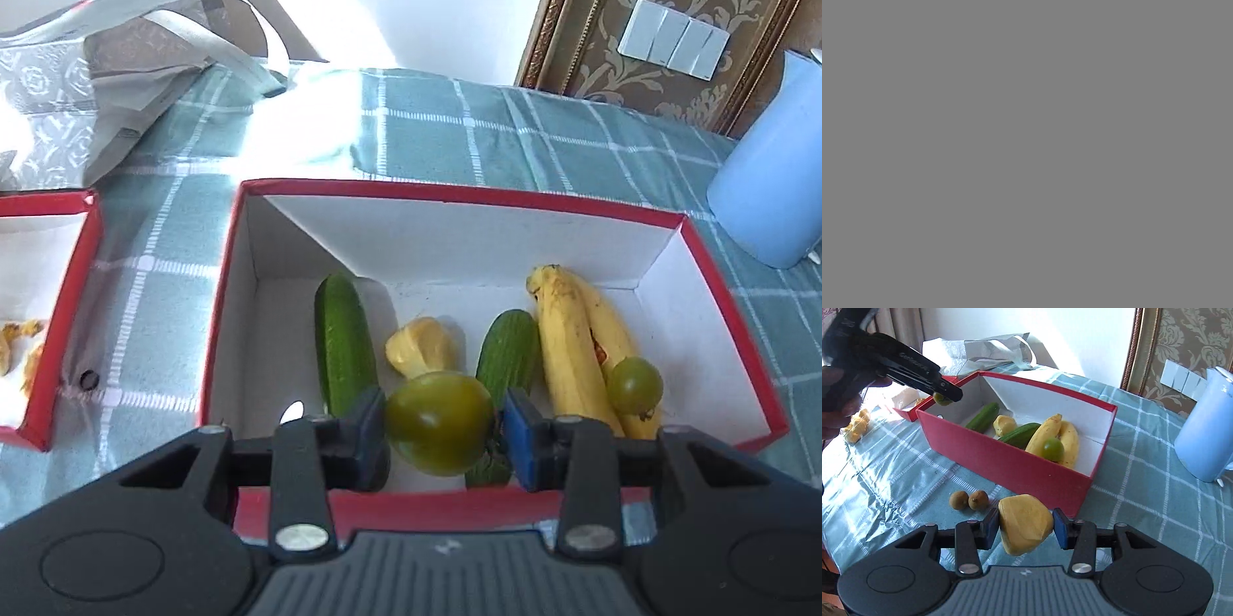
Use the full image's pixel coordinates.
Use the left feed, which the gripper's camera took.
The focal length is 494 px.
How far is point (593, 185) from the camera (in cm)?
47.8
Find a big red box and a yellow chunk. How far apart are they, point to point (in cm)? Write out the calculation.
Big red box: at (721, 314), depth ≈ 29.3 cm
Yellow chunk: at (420, 347), depth ≈ 28.7 cm
Gap across the image ≈ 20.0 cm
Depth gap = 29.3 - 28.7 = 0.6 cm
Straight-line distance = √(gap across the image² + depth gap²) = √(20.0² + 0.6²) = 20.0 cm
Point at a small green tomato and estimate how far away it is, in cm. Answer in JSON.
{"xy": [635, 385], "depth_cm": 27.2}
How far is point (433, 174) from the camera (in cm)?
43.7
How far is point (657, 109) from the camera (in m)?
0.70
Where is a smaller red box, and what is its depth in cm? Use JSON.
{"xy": [50, 341], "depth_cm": 23.3}
